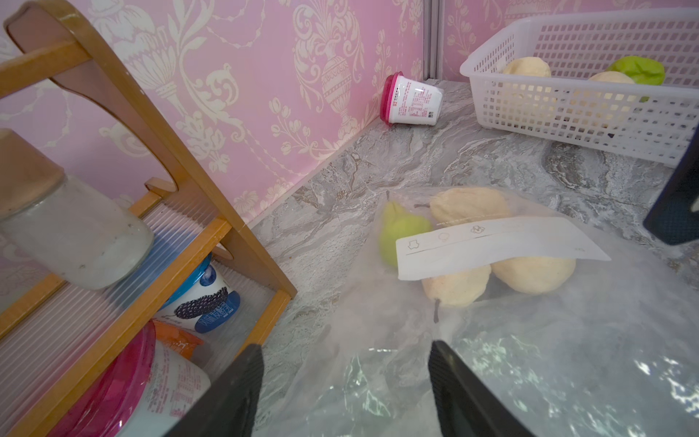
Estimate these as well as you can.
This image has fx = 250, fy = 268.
(1) Would shifting the gripper to the right, as the camera sees it, shrink its sideways misalignment with the green pear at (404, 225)?
Solution: Yes.
(2) Suppose a hand presses on the camera-view right side of the green pear and shoves it sideways; will the green pear go away from the gripper or toward the gripper?
Solution: Toward the gripper.
